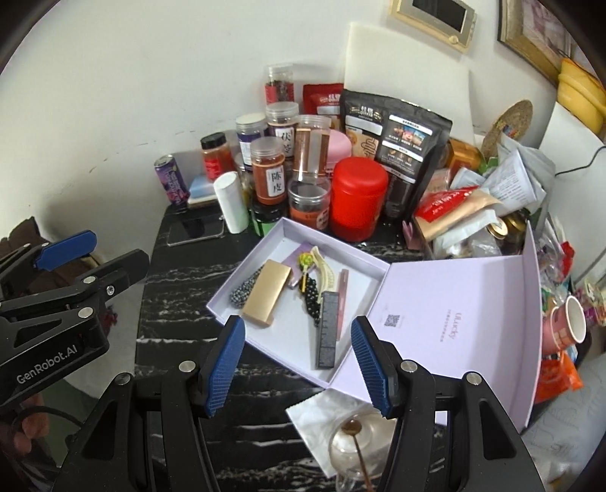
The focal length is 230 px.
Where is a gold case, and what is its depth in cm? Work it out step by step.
Location: (265, 297)
Endpoints: (253, 322), (278, 262)
Apparent span = √((278 − 253)² + (322 − 262)²) = 65 px
Physical span ≈ 10.5 cm
Depth = focal length × physical span / apparent span = 230 × 10.5 / 65 = 37.2 cm
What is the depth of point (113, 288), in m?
0.091
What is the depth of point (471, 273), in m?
0.246
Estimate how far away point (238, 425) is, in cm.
28.1
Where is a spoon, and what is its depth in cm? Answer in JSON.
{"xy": [356, 447], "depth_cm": 24.0}
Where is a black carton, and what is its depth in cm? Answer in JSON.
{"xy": [327, 337], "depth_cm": 32.8}
